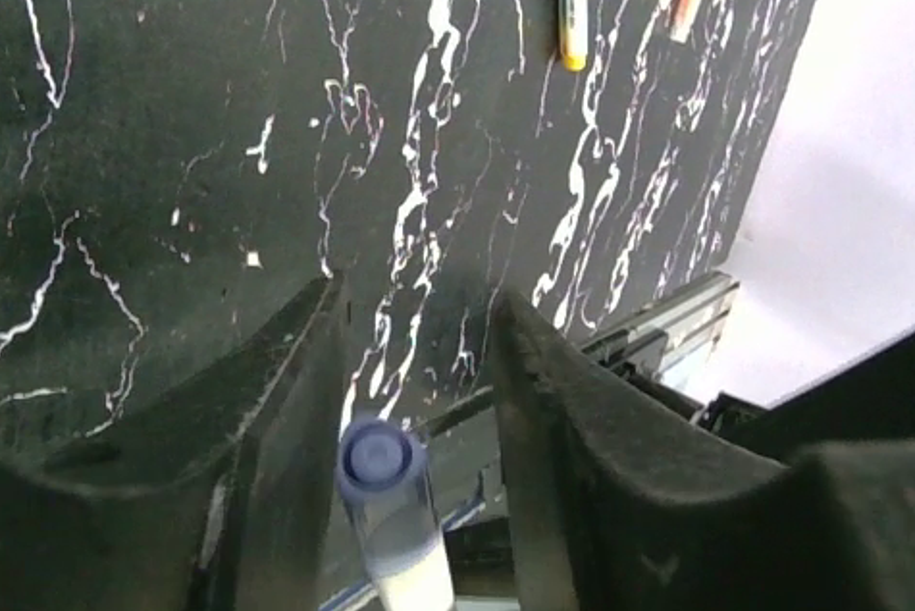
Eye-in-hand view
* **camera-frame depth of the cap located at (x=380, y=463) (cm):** 12
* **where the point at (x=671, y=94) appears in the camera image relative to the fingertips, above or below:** above
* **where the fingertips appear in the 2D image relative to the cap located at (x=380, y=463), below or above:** above
